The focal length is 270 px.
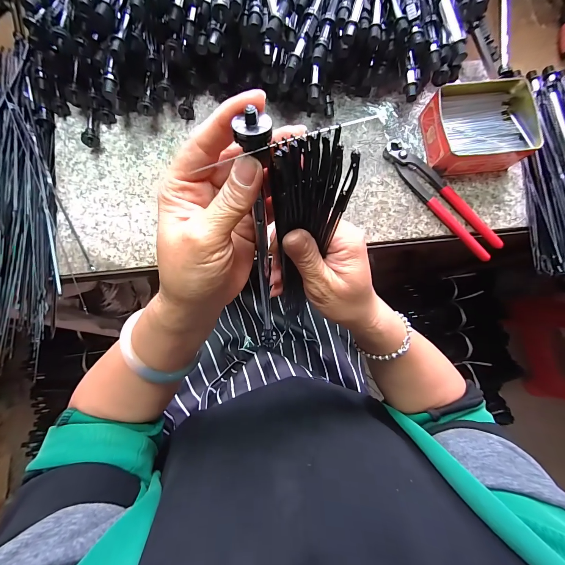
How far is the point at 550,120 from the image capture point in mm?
369

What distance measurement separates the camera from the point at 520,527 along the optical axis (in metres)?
0.177

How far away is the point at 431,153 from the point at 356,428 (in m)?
0.355

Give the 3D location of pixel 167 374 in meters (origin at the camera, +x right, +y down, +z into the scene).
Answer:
(-0.097, 0.077, 0.232)

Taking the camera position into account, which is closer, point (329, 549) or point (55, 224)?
point (329, 549)

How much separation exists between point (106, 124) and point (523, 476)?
1.930 ft

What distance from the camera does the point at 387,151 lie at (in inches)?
14.52

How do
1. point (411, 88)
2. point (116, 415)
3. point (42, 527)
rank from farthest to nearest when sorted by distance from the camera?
point (411, 88)
point (116, 415)
point (42, 527)

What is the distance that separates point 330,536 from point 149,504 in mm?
127

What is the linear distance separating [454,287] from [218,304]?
38.10 inches

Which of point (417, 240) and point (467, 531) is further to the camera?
point (417, 240)

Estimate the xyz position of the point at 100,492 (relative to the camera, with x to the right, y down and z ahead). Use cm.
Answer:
(-14.5, 16.7, 21.8)

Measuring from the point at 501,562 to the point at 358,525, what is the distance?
85mm

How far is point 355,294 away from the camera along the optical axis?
0.201 m

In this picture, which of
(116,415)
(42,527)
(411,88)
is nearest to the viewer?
(42,527)

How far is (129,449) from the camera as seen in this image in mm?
240

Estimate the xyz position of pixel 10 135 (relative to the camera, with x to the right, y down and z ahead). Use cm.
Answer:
(-34.4, -18.6, 34.8)

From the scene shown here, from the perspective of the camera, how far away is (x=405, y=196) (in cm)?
37.3

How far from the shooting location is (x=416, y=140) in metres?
0.381

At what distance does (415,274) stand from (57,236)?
1000 mm

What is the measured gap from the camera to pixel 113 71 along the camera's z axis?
295 millimetres

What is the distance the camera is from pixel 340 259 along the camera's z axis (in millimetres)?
196

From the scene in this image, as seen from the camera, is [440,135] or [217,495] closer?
[217,495]
